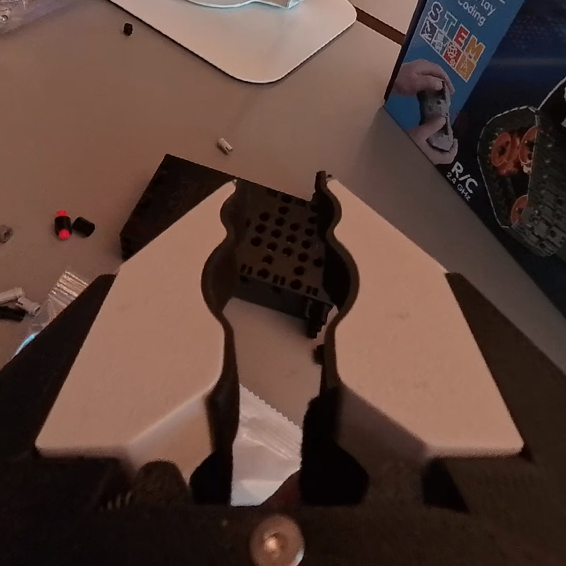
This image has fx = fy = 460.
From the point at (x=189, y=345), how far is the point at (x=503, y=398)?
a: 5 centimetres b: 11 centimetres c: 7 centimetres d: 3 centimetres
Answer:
a
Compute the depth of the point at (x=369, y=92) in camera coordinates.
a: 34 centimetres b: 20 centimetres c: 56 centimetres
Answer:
a
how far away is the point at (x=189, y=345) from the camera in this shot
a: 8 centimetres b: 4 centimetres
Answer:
a
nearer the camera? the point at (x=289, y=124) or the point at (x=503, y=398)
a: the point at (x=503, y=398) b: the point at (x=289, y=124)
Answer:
a
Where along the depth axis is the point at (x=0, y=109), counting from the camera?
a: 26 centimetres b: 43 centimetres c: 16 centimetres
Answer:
a
